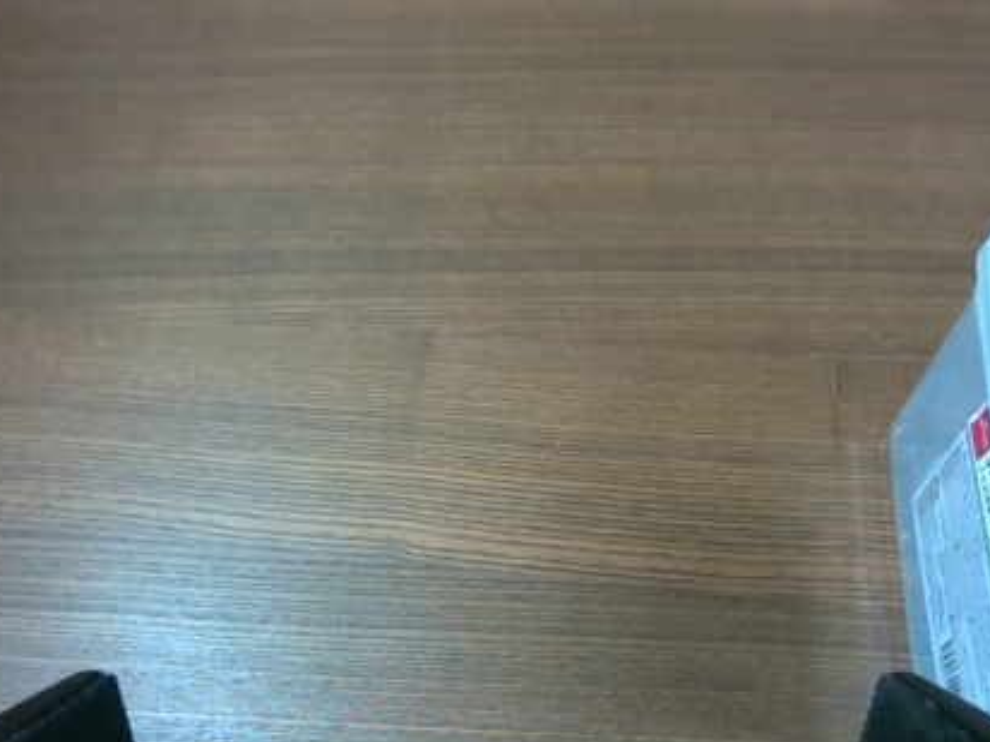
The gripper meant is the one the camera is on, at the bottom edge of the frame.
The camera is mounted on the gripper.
What about the white label, within 30 cm of the jaw tips? Answer in JSON.
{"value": true}
